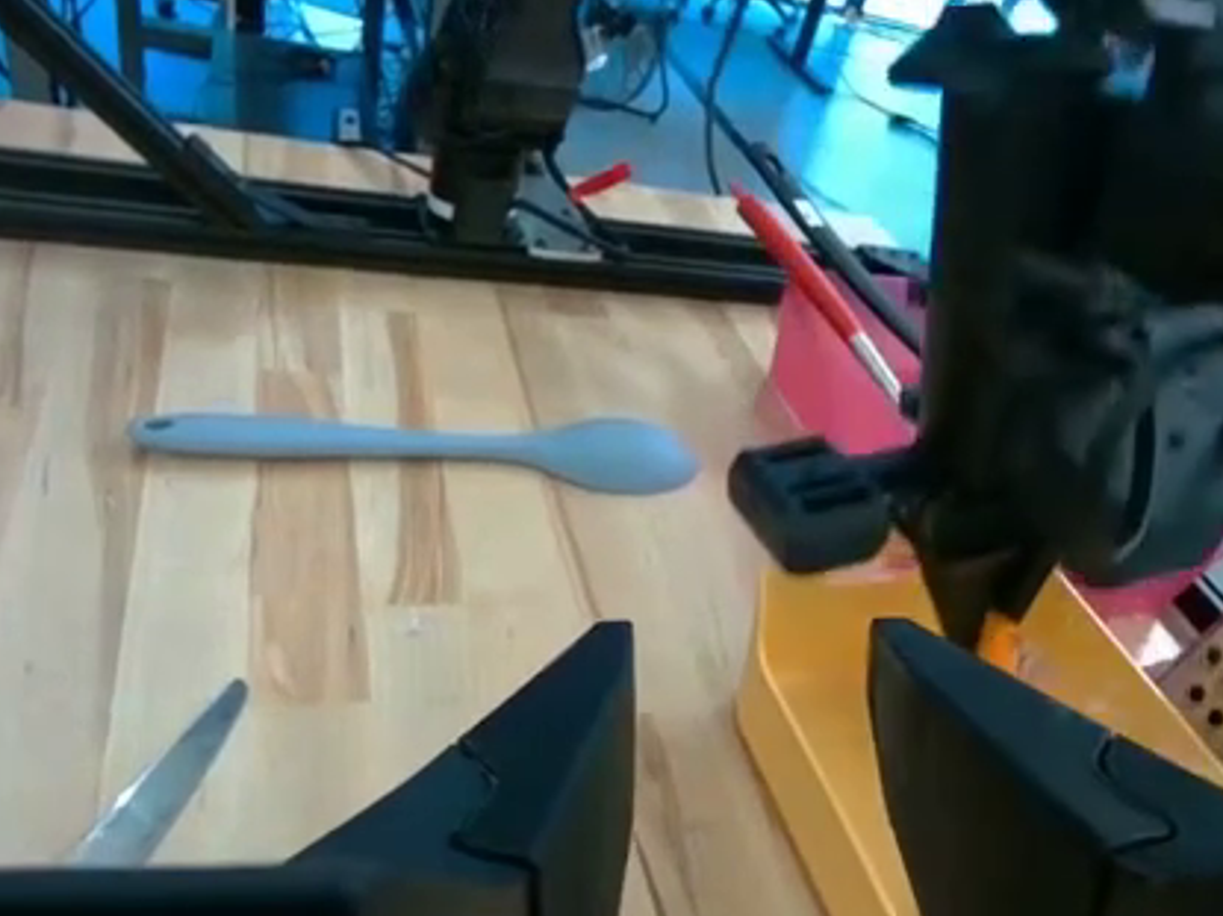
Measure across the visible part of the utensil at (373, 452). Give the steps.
Real span ≈ 26.8 cm
Edges: (142, 449), (693, 457)
Span in pixels = sqrt((693 - 142)^2 + (457 - 449)^2) = 551 px
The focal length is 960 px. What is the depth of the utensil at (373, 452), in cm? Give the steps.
Depth = focal length * real span / span in pixels = 960 * 26.8 / 551 = 46.7 cm
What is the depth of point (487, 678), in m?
0.38
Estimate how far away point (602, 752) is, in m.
0.08
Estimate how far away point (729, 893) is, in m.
0.34
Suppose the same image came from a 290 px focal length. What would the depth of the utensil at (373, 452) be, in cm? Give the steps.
Depth = focal length * real span / span in pixels = 290 * 26.8 / 551 = 14.1 cm
